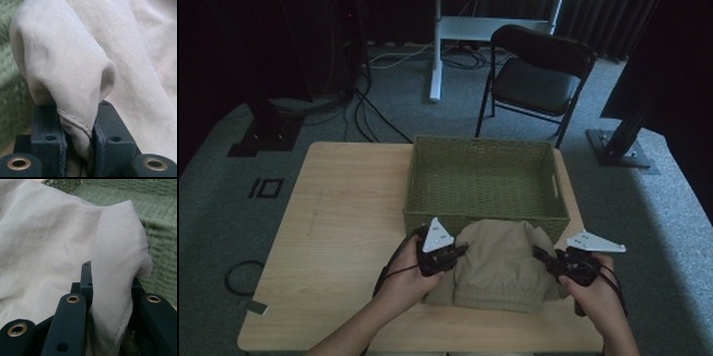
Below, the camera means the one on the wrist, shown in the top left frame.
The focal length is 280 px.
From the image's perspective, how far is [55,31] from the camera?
0.326 feet

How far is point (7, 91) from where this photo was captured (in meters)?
0.207

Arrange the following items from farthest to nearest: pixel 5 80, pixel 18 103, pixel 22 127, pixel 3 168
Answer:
pixel 22 127
pixel 18 103
pixel 5 80
pixel 3 168

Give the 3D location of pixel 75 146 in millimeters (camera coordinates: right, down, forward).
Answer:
(-4, 19, 89)

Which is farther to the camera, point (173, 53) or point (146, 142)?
point (173, 53)

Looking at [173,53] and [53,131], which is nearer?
[53,131]

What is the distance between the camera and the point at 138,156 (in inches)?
3.09

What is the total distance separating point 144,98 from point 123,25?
3.9cm

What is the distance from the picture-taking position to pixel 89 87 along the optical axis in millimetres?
93

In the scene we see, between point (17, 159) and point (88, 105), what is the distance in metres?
0.029

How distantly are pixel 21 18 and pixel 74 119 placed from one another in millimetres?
41

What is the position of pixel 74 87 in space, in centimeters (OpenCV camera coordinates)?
(-0.5, 0.0, 9.0)

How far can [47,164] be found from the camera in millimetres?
78

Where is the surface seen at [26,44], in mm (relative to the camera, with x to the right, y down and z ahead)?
(-21, -15, 95)

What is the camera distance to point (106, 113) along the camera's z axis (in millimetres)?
100

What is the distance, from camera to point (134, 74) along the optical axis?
14.5 cm

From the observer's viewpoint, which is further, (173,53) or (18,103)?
(18,103)

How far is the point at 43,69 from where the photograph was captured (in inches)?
3.57

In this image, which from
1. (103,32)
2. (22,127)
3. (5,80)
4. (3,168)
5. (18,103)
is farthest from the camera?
(22,127)

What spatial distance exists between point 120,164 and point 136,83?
70 millimetres

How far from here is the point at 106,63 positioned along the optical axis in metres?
0.100

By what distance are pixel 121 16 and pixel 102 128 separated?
0.285ft

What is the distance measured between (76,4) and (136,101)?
5.5cm
